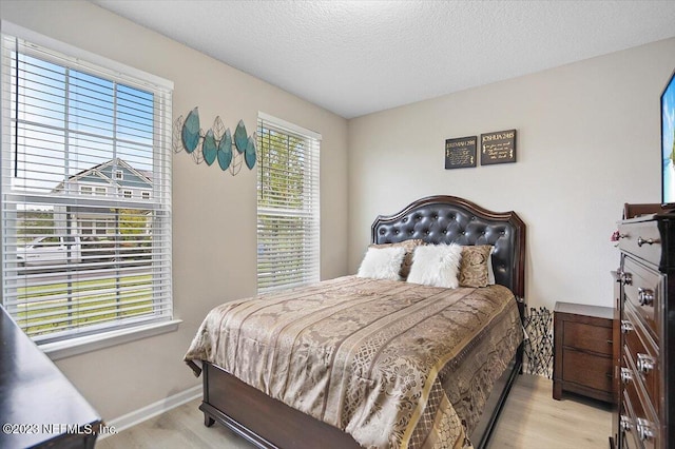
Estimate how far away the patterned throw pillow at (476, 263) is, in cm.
269.7
